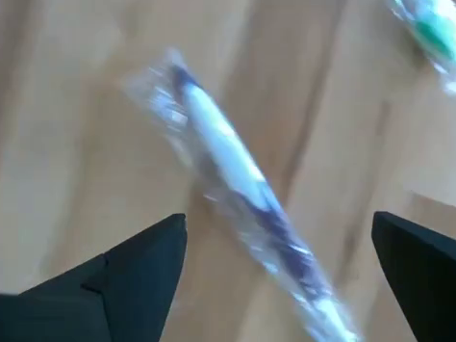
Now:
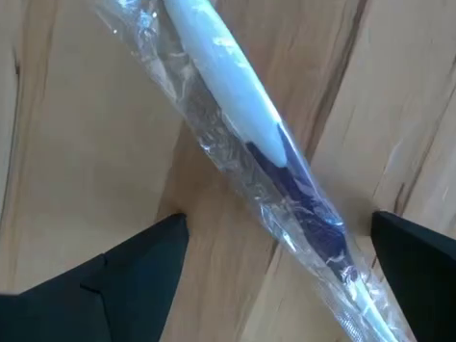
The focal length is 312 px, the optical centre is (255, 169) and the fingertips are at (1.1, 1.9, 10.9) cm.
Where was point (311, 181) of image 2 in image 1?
[286, 221]
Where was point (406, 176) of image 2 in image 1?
[357, 218]
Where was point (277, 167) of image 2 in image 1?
[261, 210]
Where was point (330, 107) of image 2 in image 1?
[296, 168]
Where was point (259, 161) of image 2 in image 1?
[249, 206]
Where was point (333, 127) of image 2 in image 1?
[301, 186]
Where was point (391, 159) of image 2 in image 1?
[343, 206]
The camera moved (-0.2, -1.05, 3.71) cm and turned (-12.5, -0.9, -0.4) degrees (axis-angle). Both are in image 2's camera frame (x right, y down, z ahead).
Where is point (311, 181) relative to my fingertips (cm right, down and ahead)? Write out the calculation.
Same point in image 1: (286, 221)
Lens distortion: small
Without the rotation = (286, 221) rotated by (12.5, 0.9, 0.4) degrees = (290, 153)
Parallax in y = 153 - 181 = -28 px
Pixels from centre = 153 - 169 = -16 px
Depth = (focal length * move down - pixels from centre * move ahead) / parallax = (312 * (-1.05) - (-16) * 3.71) / (-28) = (-327.6 - (-59.36)) / (-28) = -268.24 / (-28) = 9.6 cm
Right of the camera = (x - centre x) * depth / focal length = (311 - 255) * 9.6 / 312 = 1.7 cm
Down from the camera = (y - centre y) * depth / focal length = (181 - 169) * 9.6 / 312 = 0.4 cm
From the fingertips = (right, down, depth) - fingertips = (1.7, 0.4, 9.6) - (1.1, 1.9, 10.9) = (0.6, -1.5, -1.3) cm
If I closed now, would that point be between the fingertips? no
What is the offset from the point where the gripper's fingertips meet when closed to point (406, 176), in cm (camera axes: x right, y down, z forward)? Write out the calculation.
Same point in image 1: (357, 218)
Lens distortion: small
Without the rotation = (357, 218) rotated by (12.5, 0.9, 0.4) degrees = (361, 150)
Parallax in x = 361 - 406 = -45 px
Pixels from centre = 361 - 255 = 106 px
Depth = (focal length * move right - pixels from centre * move ahead) / parallax = (312 * (-0.2) - 106 * 3.71) / (-45) = (-62.4 - 393.26) / (-45) = -455.66 / (-45) = 10.1 cm
Right of the camera = (x - centre x) * depth / focal length = (406 - 255) * 10.1 / 312 = 4.9 cm
Down from the camera = (y - centre y) * depth / focal length = (176 - 169) * 10.1 / 312 = 0.2 cm
From the fingertips = (right, down, depth) - fingertips = (4.9, 0.2, 10.1) - (1.1, 1.9, 10.9) = (3.8, -1.7, -0.8) cm
If I closed now, would that point be between the fingertips? no
